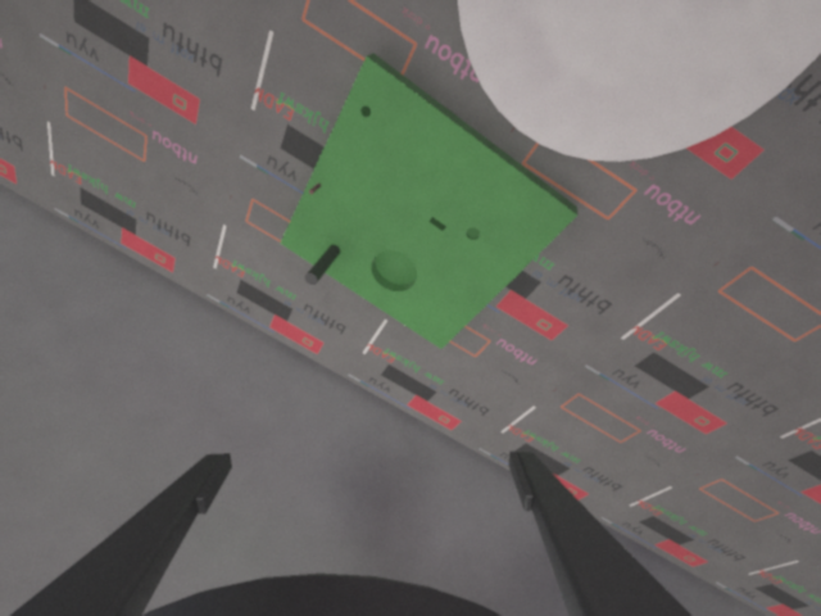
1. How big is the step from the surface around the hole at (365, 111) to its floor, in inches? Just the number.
0.4
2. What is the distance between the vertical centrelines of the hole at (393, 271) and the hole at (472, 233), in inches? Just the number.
3.7
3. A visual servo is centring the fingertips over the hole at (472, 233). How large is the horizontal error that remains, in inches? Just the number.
2.9
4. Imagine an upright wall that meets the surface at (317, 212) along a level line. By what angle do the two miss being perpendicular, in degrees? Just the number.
0
